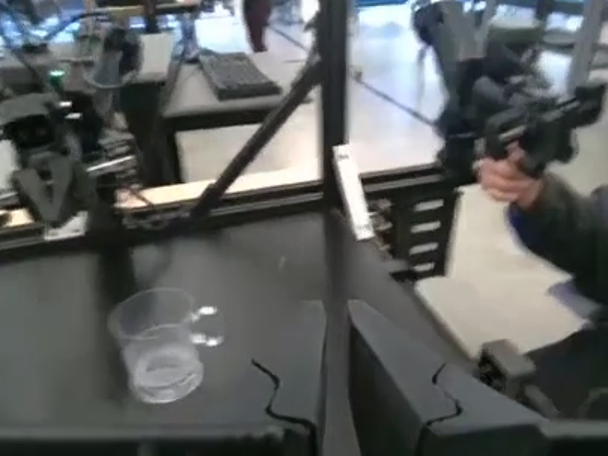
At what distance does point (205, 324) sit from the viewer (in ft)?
1.54

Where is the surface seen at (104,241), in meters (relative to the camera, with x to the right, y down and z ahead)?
(-0.298, 0.020, 0.718)

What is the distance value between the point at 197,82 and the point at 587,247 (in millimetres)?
1047

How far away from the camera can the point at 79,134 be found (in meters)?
0.59

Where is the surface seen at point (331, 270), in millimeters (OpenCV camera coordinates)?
(36, 56, 648)

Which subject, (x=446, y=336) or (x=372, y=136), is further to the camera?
(x=372, y=136)

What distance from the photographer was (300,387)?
6.6 centimetres

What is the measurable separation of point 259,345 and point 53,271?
0.33 meters

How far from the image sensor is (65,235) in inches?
27.93

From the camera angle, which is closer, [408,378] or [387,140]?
[408,378]

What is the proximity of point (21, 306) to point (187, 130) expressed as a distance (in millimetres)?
664

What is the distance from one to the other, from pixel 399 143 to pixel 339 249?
2547 millimetres

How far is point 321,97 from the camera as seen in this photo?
73.4 centimetres

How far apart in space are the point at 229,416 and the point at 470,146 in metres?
0.87

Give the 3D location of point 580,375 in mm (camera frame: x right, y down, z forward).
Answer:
(444, 238, 784)

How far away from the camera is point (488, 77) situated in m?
0.71

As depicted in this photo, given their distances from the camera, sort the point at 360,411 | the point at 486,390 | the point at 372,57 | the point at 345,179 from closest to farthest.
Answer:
the point at 486,390
the point at 360,411
the point at 345,179
the point at 372,57

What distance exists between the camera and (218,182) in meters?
0.75

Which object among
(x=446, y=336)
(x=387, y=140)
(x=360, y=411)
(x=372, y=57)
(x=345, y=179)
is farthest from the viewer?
(x=372, y=57)

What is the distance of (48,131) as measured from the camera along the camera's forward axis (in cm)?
49.5

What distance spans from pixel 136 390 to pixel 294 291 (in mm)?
223

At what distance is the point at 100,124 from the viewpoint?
24.17 inches

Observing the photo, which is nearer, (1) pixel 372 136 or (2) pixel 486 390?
(2) pixel 486 390
